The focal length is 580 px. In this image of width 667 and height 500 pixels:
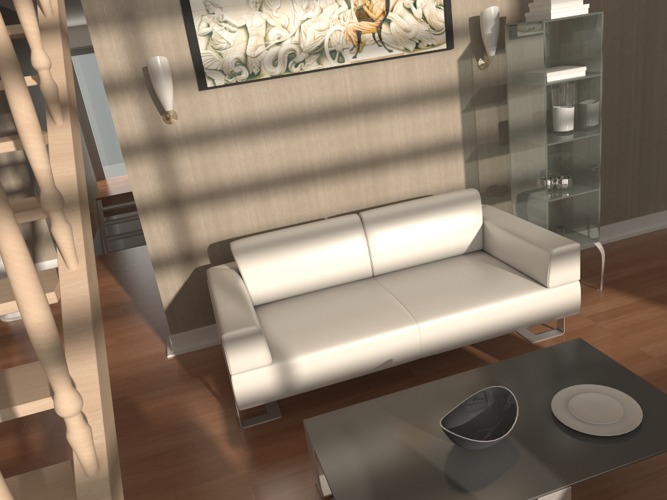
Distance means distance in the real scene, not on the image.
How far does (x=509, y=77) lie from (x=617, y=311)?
1472 millimetres

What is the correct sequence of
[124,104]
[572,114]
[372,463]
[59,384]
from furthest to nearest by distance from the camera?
1. [572,114]
2. [124,104]
3. [372,463]
4. [59,384]

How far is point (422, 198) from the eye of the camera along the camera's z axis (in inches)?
130

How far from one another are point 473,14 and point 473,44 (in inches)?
6.7

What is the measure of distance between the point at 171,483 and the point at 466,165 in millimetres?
2543

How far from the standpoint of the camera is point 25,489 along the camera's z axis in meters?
1.27

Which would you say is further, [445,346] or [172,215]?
[172,215]

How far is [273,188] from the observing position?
3.44m

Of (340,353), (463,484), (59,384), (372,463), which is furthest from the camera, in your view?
(340,353)

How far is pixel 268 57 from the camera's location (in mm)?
3203

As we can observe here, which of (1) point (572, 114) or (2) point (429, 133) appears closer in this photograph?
(1) point (572, 114)

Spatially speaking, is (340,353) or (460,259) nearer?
(340,353)

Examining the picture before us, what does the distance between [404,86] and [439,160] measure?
0.53 meters

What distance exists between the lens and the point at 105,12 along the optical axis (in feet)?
9.62

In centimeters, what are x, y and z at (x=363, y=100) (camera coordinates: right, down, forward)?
(18, -89, 344)

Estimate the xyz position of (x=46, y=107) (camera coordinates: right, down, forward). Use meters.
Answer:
(-0.90, -0.45, 1.82)

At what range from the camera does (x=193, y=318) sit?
3543 millimetres

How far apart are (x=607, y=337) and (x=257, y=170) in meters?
2.13

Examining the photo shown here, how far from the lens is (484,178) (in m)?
3.82

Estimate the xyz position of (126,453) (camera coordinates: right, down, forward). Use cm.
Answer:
(-97, 95, 270)

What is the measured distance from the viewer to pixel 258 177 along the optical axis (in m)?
3.40

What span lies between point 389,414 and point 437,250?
4.28 feet

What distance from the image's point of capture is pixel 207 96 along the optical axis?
125 inches
